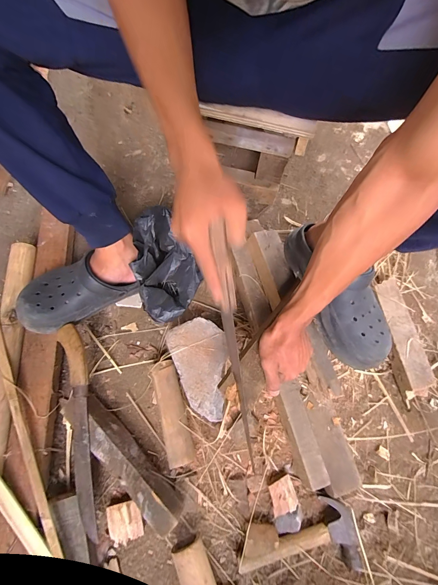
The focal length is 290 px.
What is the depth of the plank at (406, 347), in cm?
61.0
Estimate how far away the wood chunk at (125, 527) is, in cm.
50.4
